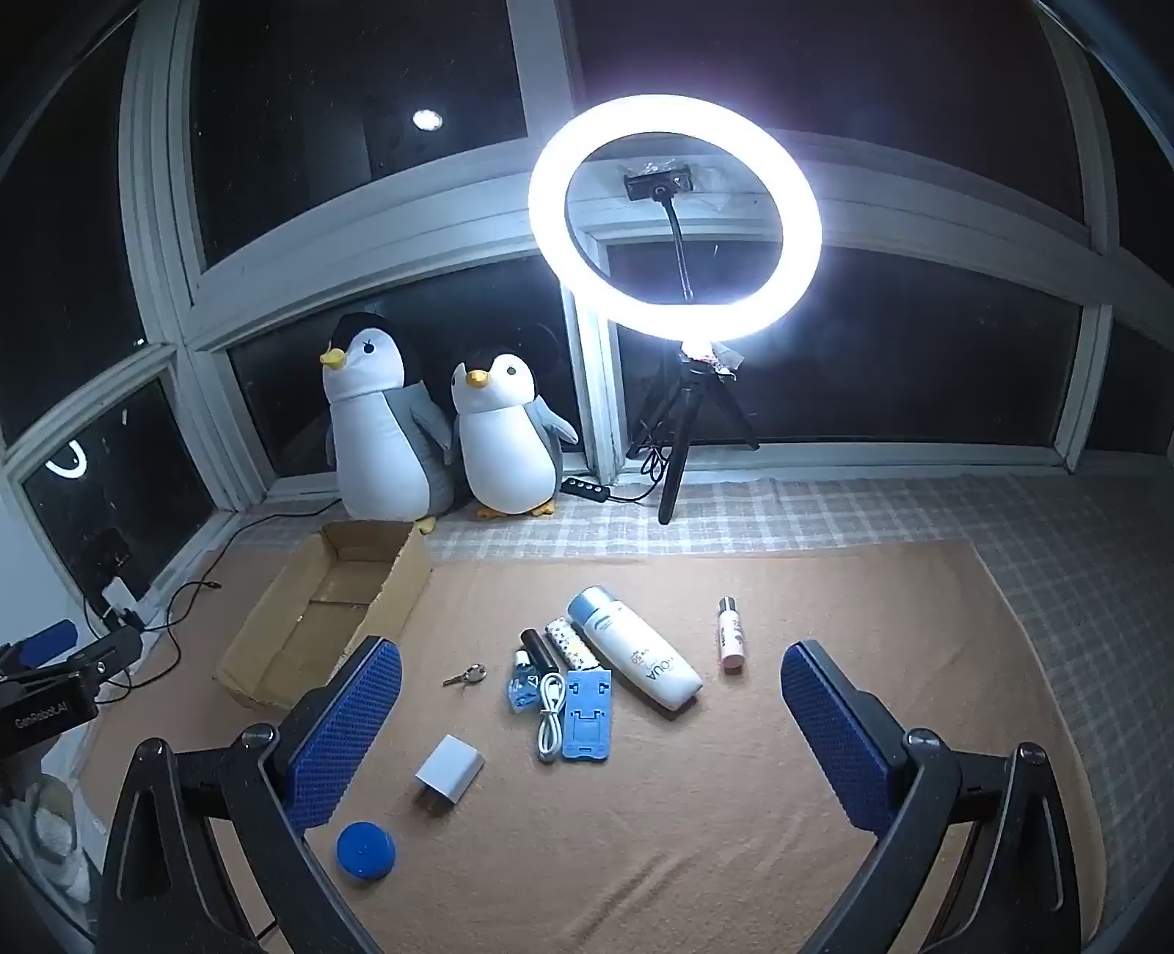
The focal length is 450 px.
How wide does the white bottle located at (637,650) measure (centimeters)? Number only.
4.6
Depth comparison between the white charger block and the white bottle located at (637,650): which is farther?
white bottle
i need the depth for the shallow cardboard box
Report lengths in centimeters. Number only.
51.3
